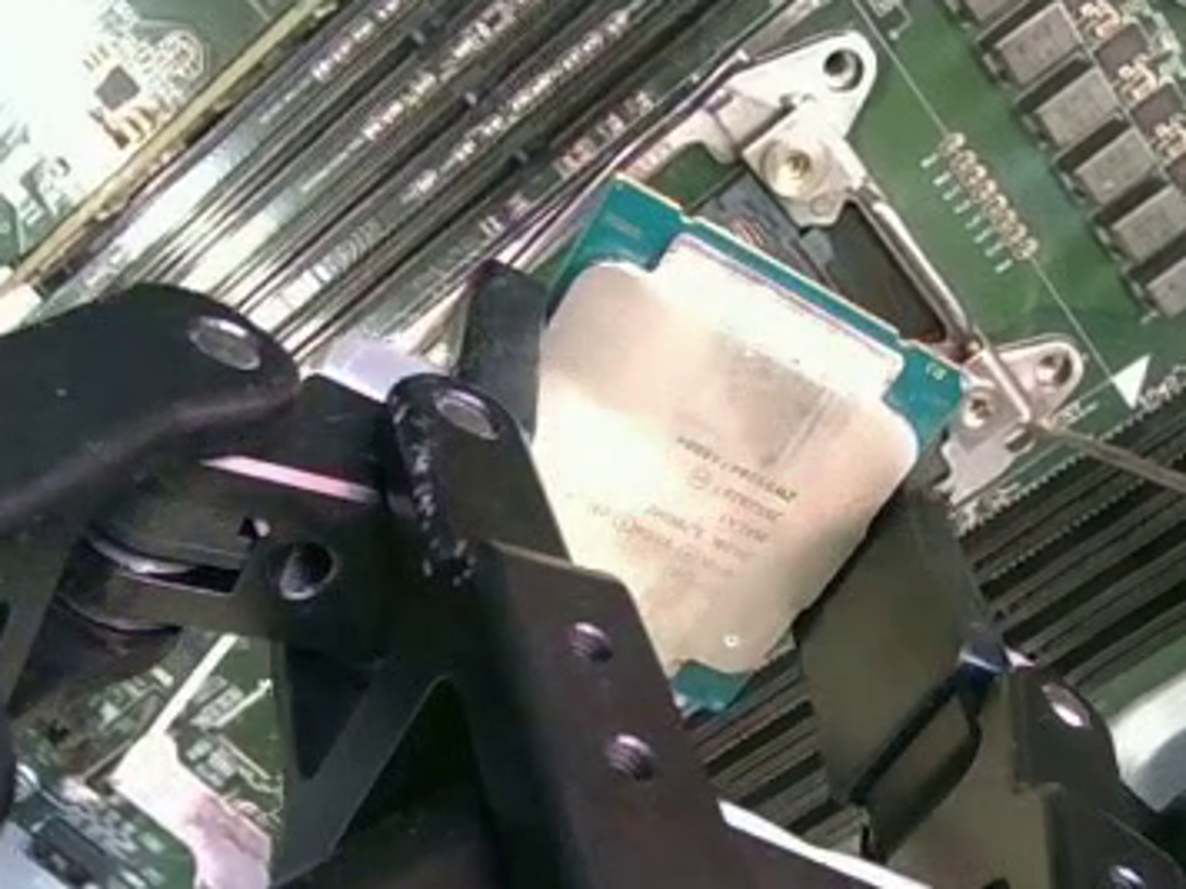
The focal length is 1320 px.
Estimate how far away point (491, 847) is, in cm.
7.4
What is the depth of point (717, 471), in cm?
14.2
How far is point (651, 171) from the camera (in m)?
0.19
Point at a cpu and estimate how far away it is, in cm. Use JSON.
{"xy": [697, 431], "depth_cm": 14.0}
